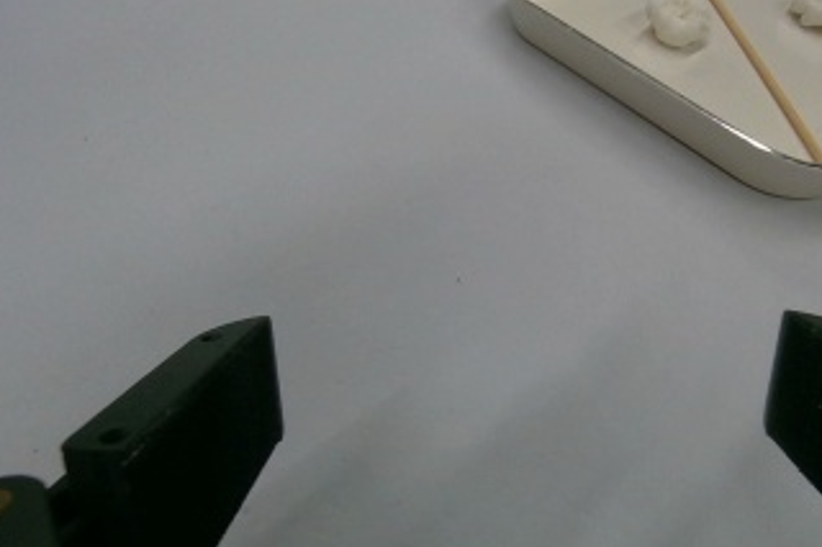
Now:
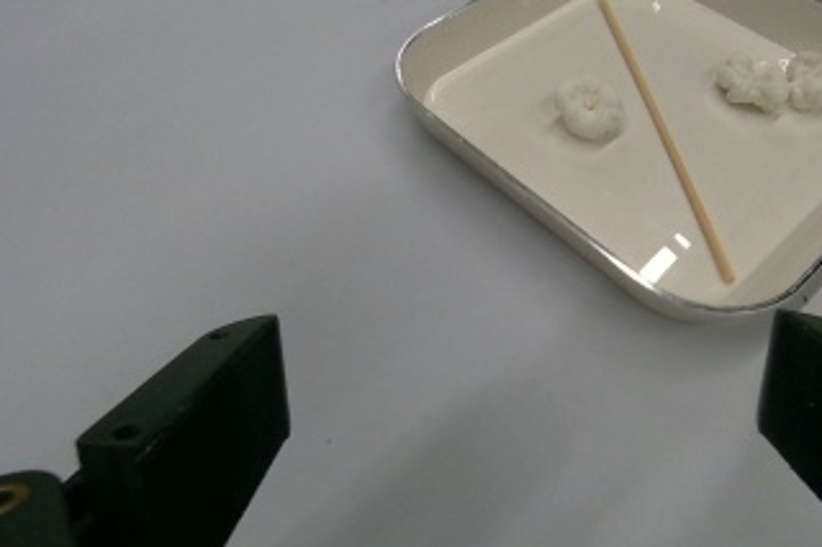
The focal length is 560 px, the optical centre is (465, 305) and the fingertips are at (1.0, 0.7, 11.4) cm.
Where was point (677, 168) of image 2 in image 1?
[763, 75]
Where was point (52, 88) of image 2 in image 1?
out of view
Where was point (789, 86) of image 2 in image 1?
out of view
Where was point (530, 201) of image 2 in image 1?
[641, 79]
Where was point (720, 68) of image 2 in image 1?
out of view
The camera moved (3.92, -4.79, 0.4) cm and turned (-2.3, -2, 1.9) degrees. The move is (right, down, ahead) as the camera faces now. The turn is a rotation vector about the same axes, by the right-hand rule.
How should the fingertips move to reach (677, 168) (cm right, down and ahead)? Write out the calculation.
Match in image 1: (763, 75)
Lens distortion: small
Corrected for the turn = (763, 75) rotated by (2.3, 2, -1.9) degrees = (786, 33)
Parallax in y = 33 - 168 = -135 px
Pixels from centre = 33 - 305 = -272 px
Depth = (focal length * move down - pixels from centre * move ahead) / parallax = (560 * (-4.79) - (-272) * 0.4) / (-135) = (-2682.4 - (-108.8)) / (-135) = -2573.6 / (-135) = 19.1 cm
Right of the camera = (x - centre x) * depth / focal length = (677 - 465) * 19.1 / 560 = 7.2 cm
Down from the camera = (y - centre y) * depth / focal length = (168 - 305) * 19.1 / 560 = -4.7 cm
Offset = (right, down, depth) - fingertips = (7.2, -4.7, 19.1) - (1.0, 0.7, 11.4) = (6.2, -5.4, 7.7) cm
Between the fingers? no
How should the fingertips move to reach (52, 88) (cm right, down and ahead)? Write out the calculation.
Match in image 1: out of view, so can't triangulate
Estimated depth ≈ 21.1 cm
Right of the camera ≈ -15.8 cm
Down from the camera ≈ -8.3 cm
Offset = (right, down, depth) - fingertips = (-15.8, -8.3, 21.1) - (1.0, 0.7, 11.4) = (-16.8, -9.0, 9.7) cm
Between the fingers? no
